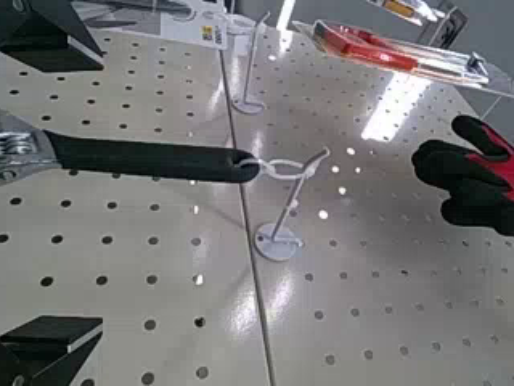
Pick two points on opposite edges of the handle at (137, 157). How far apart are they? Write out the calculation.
Physical size ~ 9.7 cm
Endpoints: (55, 149), (259, 169)
Size in pixels = sqrt((259 - 55)**2 + (169 - 149)**2) = 205 px
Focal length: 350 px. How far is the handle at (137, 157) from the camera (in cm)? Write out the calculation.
Distance from the camera = focal length * physical size / size in pixels = 350 * 9.7 / 205 = 16.6 cm
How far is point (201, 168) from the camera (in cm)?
17.6
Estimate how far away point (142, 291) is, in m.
0.213
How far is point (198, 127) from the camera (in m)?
0.328
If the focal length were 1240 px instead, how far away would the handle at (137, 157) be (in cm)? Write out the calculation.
Distance from the camera = focal length * physical size / size in pixels = 1240 * 9.7 / 205 = 58.7 cm
